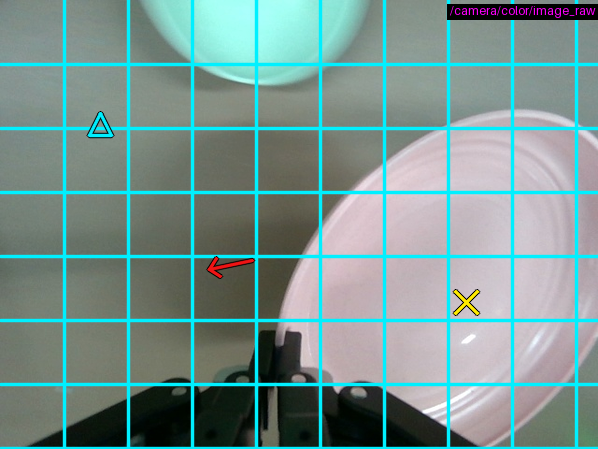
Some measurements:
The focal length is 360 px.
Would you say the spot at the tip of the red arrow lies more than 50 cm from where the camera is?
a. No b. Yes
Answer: a
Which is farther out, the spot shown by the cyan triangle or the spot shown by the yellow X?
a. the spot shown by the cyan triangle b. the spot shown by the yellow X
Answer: a
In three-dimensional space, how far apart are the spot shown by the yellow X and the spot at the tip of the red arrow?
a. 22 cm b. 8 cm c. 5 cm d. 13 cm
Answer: a
